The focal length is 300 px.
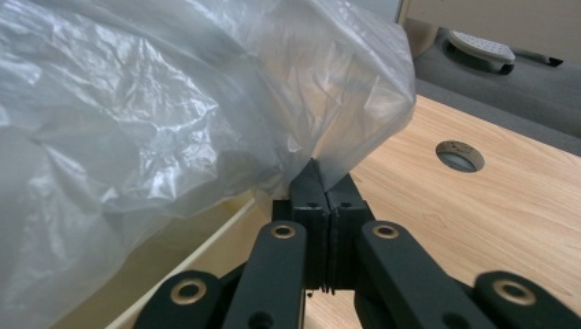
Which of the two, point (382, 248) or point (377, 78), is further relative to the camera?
point (377, 78)

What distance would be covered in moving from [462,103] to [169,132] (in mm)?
1597

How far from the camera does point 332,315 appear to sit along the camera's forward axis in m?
0.207

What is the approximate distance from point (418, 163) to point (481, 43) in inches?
68.43

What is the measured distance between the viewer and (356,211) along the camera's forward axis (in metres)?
0.080

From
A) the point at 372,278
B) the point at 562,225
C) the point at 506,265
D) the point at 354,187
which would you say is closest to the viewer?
the point at 372,278

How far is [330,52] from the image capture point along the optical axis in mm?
104

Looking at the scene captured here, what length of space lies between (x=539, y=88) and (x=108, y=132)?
1.963 metres

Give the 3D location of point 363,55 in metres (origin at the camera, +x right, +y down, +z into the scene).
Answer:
(0.025, -0.037, 0.101)

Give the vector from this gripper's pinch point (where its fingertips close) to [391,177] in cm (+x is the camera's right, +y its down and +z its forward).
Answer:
(9.3, 0.7, 18.6)

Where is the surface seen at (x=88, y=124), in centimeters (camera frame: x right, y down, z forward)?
(-6.4, -1.3, 9.4)

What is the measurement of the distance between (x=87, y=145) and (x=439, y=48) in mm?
2066

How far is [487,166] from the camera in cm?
30.9

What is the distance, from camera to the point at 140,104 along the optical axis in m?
0.097

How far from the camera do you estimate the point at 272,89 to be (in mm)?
101

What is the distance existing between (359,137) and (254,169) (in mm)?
37

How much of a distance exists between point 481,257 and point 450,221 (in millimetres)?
36

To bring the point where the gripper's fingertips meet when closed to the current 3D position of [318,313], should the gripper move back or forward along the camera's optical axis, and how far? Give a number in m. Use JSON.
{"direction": "forward", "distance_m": 0.096}

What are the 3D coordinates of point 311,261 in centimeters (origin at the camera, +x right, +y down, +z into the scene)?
(0.6, 2.6, 8.0)

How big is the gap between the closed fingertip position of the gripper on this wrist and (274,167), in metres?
0.021

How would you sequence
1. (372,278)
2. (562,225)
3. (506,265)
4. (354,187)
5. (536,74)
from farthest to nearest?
(536,74) → (562,225) → (506,265) → (354,187) → (372,278)

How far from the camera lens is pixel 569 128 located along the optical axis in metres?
1.287

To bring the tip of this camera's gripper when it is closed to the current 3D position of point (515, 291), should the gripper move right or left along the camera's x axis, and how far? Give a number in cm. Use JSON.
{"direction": "right", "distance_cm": 3.2}

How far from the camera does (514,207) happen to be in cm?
27.3

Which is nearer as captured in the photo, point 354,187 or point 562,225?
point 354,187

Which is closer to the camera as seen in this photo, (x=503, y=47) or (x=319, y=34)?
(x=319, y=34)

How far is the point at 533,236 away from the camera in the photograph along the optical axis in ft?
0.827
